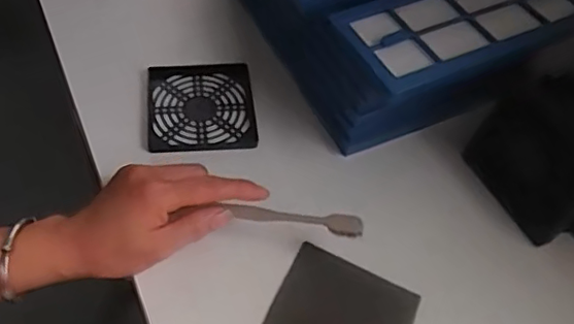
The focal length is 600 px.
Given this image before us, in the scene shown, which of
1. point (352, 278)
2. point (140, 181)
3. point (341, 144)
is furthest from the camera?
point (341, 144)

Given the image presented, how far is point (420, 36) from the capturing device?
479 mm

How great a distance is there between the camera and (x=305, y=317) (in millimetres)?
450

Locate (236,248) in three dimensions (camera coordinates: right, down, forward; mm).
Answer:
(-40, 66, 474)

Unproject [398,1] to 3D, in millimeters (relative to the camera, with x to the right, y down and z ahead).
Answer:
(90, -131, 499)

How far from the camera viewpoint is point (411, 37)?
476 millimetres

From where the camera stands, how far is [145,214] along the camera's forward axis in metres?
0.425

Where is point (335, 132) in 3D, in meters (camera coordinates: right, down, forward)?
(0.041, -0.026, 0.537)

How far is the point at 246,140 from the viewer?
0.533 metres

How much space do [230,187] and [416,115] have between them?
19.6 centimetres

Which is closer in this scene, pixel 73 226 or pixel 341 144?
pixel 73 226

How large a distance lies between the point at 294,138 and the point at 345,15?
12.0 cm

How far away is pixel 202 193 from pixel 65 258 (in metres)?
0.110

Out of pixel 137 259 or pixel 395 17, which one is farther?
pixel 395 17

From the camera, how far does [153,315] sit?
17.13 inches

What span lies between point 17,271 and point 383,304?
0.267 m

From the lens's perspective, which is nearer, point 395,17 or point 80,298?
point 395,17

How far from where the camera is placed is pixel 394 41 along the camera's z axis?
0.473 m

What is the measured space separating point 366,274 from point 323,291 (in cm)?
3.7

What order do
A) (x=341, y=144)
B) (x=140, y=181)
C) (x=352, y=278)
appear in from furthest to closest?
(x=341, y=144)
(x=352, y=278)
(x=140, y=181)

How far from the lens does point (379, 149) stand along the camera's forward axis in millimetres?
549

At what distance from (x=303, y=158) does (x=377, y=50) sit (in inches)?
4.56

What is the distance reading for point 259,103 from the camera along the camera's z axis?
556 millimetres
